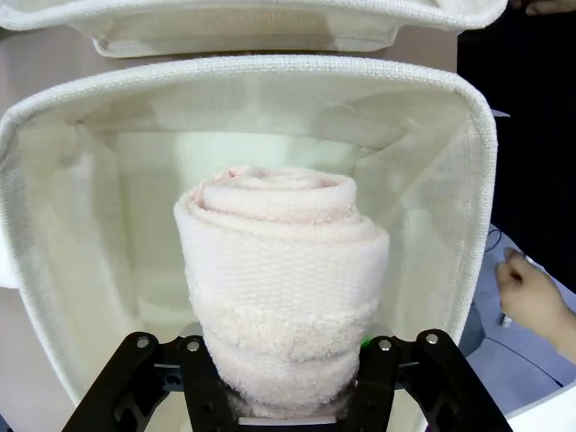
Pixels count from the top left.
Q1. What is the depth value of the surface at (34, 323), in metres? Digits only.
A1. 0.123

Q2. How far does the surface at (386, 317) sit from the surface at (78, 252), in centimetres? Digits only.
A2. 20.4

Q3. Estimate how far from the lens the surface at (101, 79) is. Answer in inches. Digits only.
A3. 4.1

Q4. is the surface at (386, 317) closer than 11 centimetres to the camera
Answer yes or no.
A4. no

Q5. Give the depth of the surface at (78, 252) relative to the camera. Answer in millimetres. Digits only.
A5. 169

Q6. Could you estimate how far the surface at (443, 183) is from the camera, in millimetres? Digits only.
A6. 156

